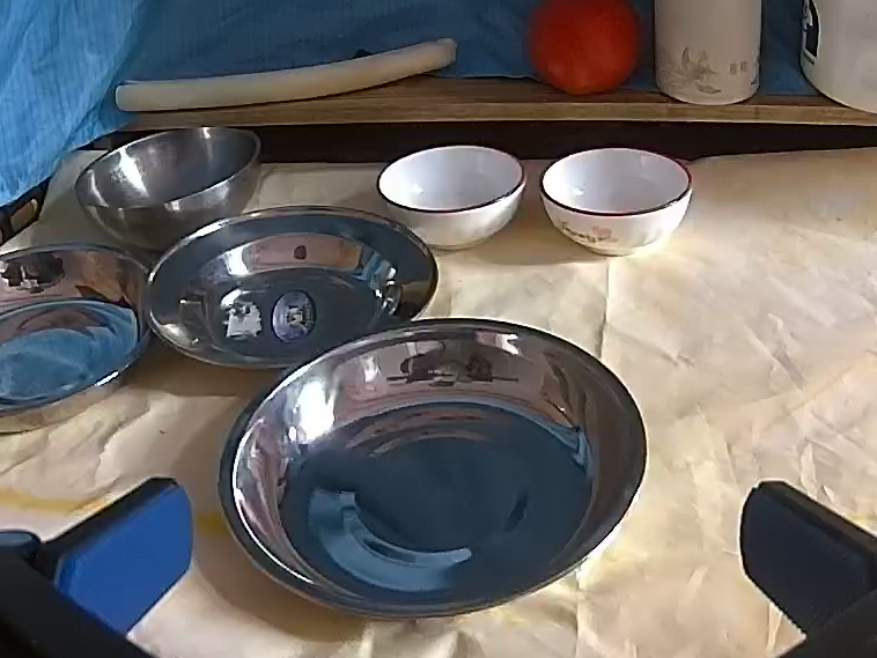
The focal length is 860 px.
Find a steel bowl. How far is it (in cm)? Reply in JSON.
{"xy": [440, 466], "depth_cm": 34.6}
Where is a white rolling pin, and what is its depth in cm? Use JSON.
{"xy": [349, 74], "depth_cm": 54.8}
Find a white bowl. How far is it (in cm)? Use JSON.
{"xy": [452, 179], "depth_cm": 54.0}
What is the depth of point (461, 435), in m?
0.358
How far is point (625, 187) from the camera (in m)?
0.512
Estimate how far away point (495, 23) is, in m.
0.573
